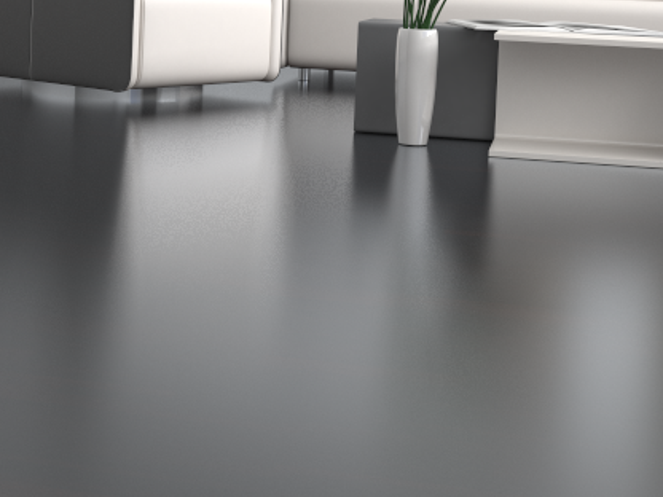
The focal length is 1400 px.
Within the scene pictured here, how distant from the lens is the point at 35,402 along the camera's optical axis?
1533mm

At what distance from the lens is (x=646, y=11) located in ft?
17.2

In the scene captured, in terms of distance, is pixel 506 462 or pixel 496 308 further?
pixel 496 308

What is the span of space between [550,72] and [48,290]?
84.2 inches

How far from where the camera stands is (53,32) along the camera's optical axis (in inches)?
176

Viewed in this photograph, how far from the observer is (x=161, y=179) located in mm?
3020

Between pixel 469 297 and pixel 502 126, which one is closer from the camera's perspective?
pixel 469 297

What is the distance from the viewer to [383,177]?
10.5 ft

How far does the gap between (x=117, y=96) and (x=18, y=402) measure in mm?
3137

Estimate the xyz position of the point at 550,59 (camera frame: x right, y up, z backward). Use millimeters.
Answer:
(599, 512, -3820)

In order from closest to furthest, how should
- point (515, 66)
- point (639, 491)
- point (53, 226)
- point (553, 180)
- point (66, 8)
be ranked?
point (639, 491), point (53, 226), point (553, 180), point (515, 66), point (66, 8)

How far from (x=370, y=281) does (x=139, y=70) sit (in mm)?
2360

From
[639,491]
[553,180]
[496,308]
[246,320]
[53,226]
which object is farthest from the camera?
[553,180]

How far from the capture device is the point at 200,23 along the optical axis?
4.52 meters

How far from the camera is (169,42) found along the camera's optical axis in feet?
14.5

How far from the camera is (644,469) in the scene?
4.71 feet

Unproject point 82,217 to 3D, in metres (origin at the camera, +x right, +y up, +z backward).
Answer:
(-0.45, 0.06, -2.55)

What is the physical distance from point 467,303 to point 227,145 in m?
1.63

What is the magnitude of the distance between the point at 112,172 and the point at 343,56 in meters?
2.52

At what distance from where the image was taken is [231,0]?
182 inches

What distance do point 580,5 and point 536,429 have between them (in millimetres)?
3979

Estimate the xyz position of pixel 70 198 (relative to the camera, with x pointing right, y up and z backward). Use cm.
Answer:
(-51, 10, -274)

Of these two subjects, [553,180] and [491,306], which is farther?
[553,180]
